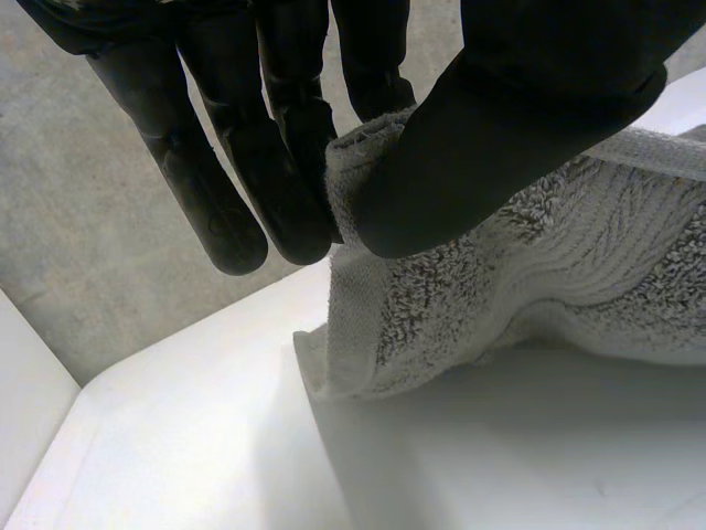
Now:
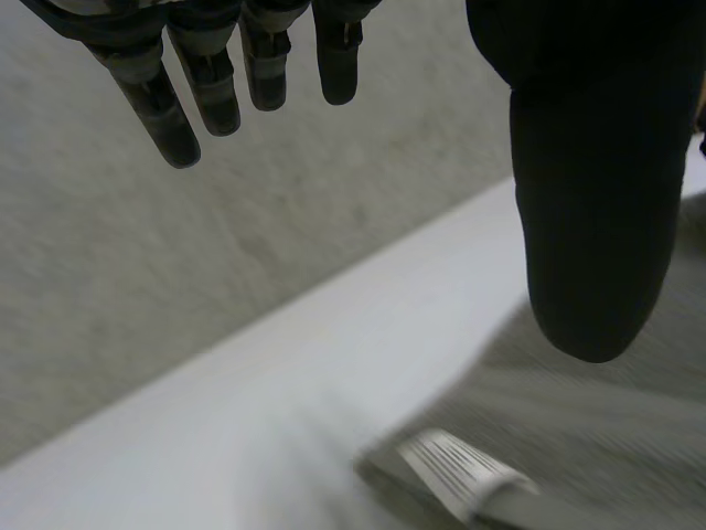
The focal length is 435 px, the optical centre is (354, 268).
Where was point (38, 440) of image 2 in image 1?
[223, 301]
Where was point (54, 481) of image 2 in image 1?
[249, 331]
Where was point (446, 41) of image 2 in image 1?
out of view
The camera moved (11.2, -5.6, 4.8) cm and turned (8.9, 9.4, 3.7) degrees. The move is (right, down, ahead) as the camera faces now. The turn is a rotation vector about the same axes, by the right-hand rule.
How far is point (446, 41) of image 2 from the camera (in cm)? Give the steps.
In image 1: out of view, so can't triangulate
Depth ≈ 77.1 cm
